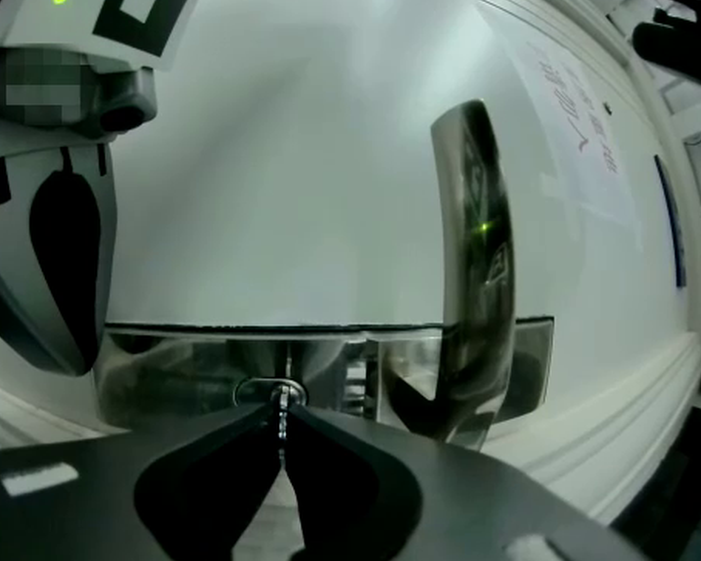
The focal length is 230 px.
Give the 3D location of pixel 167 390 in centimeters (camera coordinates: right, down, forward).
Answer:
(-10.1, 6.3, 9.8)

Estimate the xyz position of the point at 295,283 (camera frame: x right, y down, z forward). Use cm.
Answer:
(-3.0, 0.2, 12.7)

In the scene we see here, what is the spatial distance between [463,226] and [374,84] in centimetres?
14.0

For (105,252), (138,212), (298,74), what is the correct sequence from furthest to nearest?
1. (298,74)
2. (138,212)
3. (105,252)

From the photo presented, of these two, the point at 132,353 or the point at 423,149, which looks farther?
the point at 423,149

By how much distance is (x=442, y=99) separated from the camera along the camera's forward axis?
0.510 feet

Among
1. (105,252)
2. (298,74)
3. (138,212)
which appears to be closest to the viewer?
(105,252)

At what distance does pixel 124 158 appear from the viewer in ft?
0.346

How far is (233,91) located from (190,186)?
7.7 cm

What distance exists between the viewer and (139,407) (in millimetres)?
92

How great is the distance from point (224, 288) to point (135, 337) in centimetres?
6.3

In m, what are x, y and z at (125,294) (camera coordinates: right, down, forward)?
(-0.139, 0.008, 0.104)

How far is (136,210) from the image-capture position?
10.8 centimetres

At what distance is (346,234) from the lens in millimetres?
135

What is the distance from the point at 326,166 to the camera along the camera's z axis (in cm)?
13.4

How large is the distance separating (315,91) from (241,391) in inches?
7.67

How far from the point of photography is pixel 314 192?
0.132 metres

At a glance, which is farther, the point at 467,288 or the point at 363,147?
the point at 363,147

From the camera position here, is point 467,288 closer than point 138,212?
Yes

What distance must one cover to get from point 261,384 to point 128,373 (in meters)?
0.086

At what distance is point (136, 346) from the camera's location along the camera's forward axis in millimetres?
96

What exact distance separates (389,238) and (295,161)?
7.3 centimetres

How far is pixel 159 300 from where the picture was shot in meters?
0.109
